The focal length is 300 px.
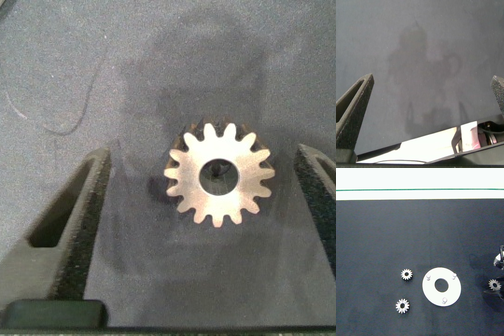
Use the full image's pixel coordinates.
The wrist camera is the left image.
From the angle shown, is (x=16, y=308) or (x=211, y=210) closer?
(x=16, y=308)

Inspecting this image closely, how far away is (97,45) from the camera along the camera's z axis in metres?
0.129

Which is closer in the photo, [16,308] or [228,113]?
[16,308]

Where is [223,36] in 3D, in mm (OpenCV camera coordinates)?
(23, -54, 123)

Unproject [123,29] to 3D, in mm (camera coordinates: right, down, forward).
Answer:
(-18, -58, 127)

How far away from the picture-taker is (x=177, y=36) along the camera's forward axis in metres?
0.125

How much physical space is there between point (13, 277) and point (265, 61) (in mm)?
116

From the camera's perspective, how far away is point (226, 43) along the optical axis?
12.4 cm

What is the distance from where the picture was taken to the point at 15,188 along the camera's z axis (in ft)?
0.505

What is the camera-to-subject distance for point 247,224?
0.483 feet

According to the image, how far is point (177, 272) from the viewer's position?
0.160 metres

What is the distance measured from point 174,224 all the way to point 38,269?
0.285 feet

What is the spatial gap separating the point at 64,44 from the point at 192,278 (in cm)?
12.9

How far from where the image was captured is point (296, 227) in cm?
14.5

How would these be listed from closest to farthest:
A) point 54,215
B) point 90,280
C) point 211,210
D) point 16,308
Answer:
point 16,308 < point 54,215 < point 211,210 < point 90,280

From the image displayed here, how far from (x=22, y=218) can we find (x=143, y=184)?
0.220 ft

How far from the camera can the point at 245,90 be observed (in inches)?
5.07
